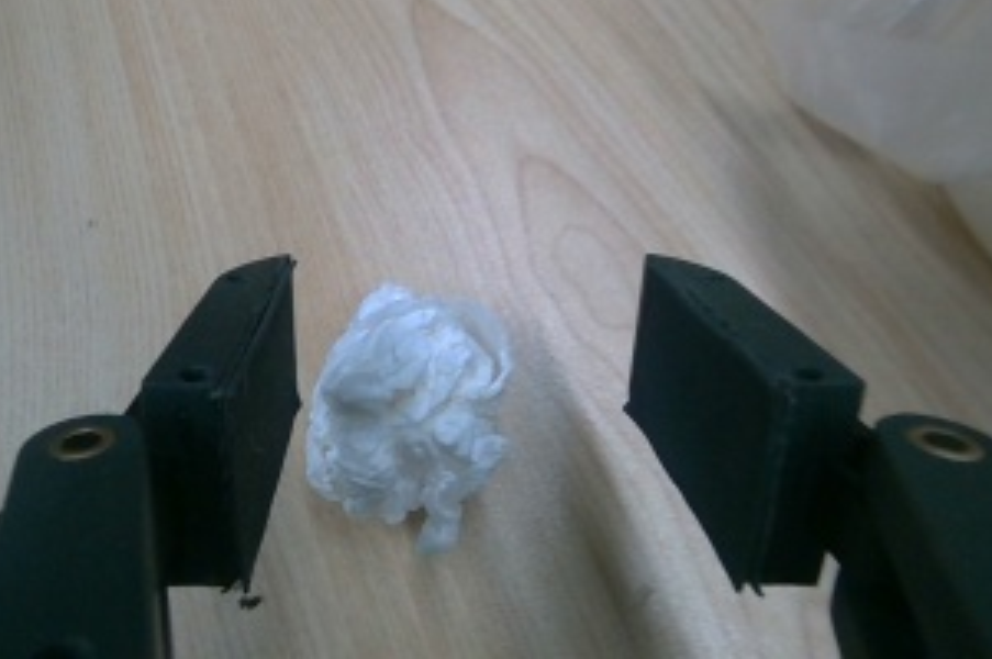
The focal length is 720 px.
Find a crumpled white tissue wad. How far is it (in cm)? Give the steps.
Position in the image: (410, 403)
Edge pixels: (359, 513), (467, 305)
Apparent size = √((467 − 359)² + (513 − 305)²) = 234 px
Physical size ≈ 4.2 cm
Distance = focal length × physical size ÷ apparent size = 720 × 4.2 ÷ 234 = 12.9 cm
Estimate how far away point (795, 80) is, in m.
0.163
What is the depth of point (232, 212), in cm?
16.2
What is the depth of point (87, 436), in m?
0.067
